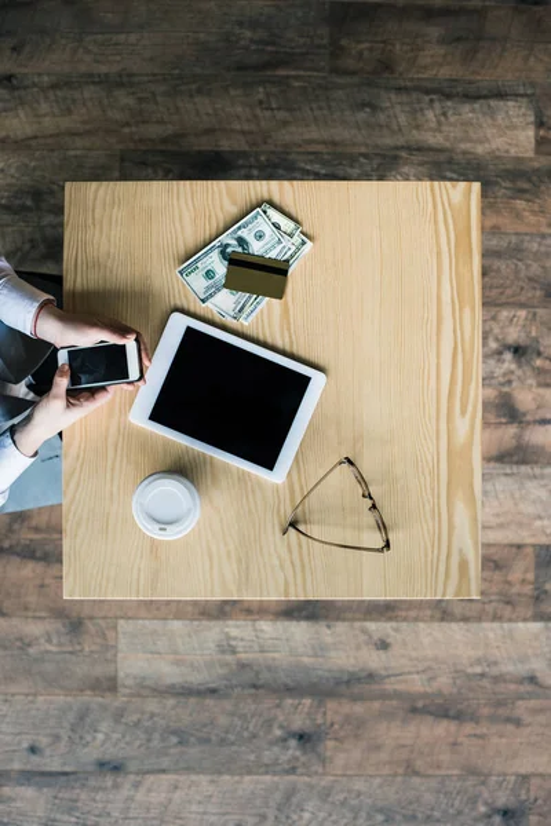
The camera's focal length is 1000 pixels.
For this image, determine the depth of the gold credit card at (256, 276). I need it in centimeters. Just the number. 144.2
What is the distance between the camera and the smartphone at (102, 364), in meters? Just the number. 1.405
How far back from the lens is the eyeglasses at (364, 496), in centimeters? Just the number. 142.8
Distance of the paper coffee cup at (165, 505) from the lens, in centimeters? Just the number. 138.9
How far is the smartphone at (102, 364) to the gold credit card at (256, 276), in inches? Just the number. 10.0
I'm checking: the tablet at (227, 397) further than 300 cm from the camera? No
